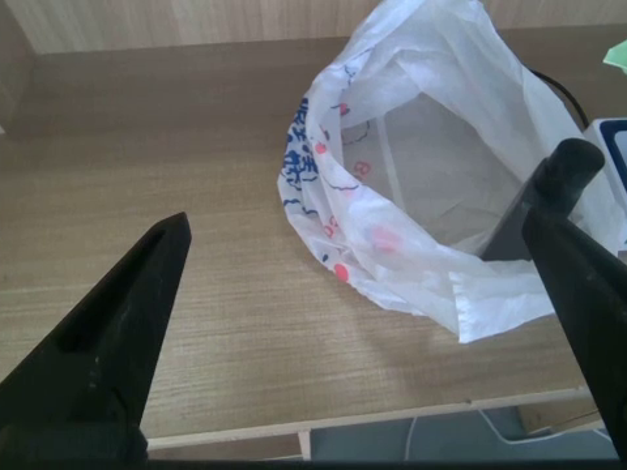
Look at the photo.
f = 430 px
Question: Roughly how far is point column 574, row 290 from the table near column 145, row 144 in the actual scene?
Answer: 0.427 m.

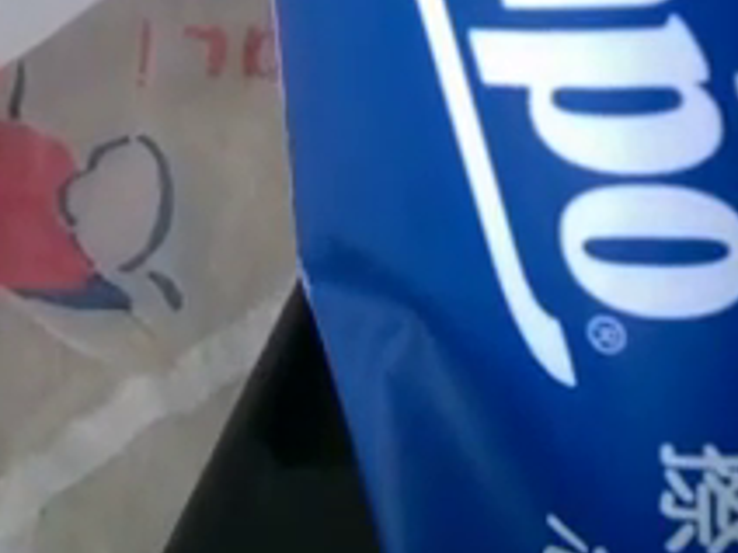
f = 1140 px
Question: Roughly how far is point column 78, row 102 from point column 161, row 203 in the actual scene?
Answer: 0.024 m.

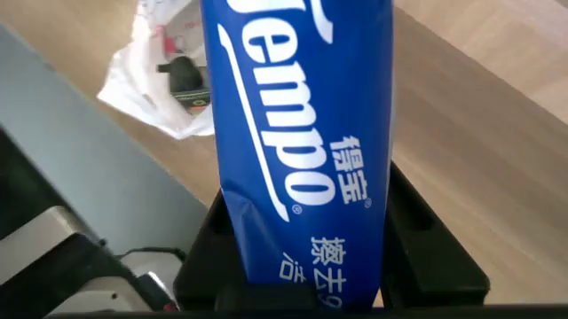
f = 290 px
Question: Roughly how far is point column 423, row 99 from point column 34, row 226 in the actual scene?
Answer: 0.585 m.

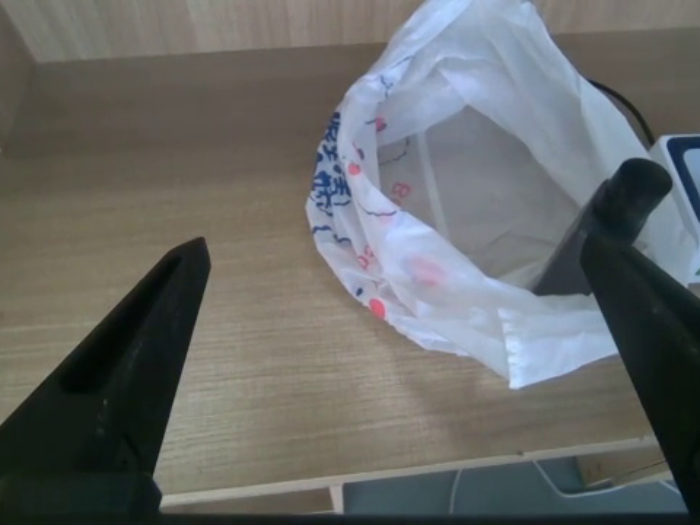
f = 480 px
Question: Roughly how far is point column 180, row 200 from the bag near column 465, row 219 in the actual scene?
Answer: 0.245 m.

